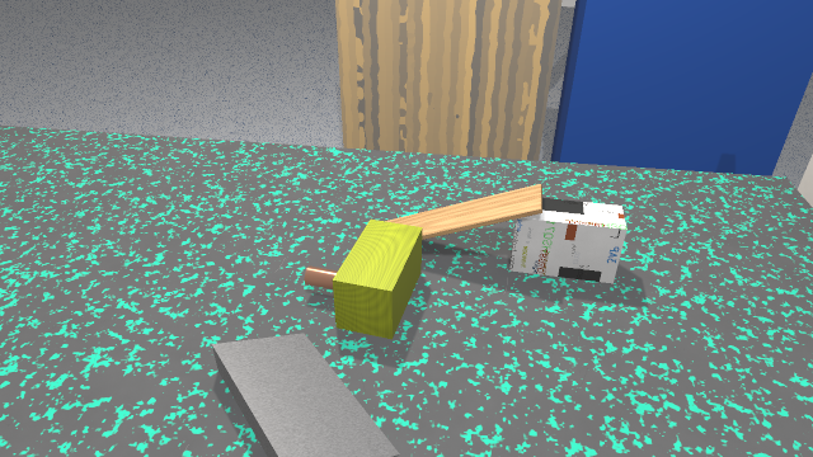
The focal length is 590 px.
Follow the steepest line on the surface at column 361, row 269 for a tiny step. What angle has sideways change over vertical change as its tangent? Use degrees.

90

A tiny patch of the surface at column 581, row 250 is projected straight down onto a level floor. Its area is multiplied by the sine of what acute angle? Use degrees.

0

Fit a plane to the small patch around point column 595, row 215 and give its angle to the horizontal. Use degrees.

0

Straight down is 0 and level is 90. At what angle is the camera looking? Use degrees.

57

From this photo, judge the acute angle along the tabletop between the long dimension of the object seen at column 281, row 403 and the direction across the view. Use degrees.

55

